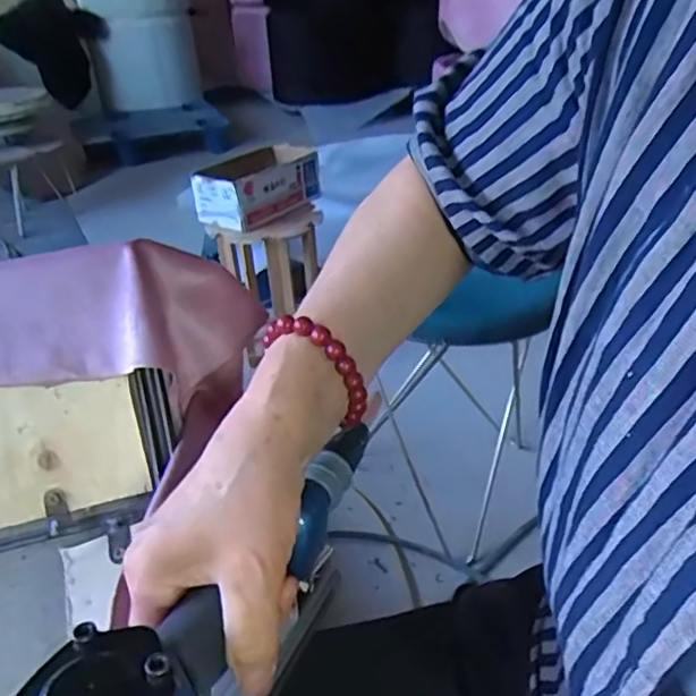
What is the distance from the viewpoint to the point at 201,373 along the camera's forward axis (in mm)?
408

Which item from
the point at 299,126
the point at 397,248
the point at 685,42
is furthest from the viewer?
the point at 299,126

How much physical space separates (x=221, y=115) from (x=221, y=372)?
2288mm

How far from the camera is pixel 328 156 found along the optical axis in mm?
2083

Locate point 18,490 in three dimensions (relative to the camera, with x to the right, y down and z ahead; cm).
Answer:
(-18.3, 7.9, 35.5)

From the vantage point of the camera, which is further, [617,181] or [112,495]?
[112,495]

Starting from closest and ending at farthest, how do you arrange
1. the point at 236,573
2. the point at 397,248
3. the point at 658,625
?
the point at 658,625 → the point at 236,573 → the point at 397,248

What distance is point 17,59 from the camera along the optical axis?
166.5 centimetres

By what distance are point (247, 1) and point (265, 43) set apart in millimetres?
264

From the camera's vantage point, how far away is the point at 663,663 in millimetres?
160

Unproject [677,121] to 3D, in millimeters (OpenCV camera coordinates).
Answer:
(98, -68, 190)

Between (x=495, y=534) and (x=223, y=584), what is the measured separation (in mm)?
816

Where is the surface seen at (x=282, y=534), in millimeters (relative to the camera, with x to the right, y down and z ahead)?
(-27, 77, 263)

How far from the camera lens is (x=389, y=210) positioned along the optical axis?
0.35 m

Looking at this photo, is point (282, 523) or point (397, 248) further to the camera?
point (397, 248)

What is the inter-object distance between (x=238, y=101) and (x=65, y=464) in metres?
2.50

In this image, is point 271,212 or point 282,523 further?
point 271,212

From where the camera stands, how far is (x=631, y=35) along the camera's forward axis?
216 millimetres

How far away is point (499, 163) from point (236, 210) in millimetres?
940

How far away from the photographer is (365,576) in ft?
3.11

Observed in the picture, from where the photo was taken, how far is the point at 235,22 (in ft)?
7.93

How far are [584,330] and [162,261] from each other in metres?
0.25

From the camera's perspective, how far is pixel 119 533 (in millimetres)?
361
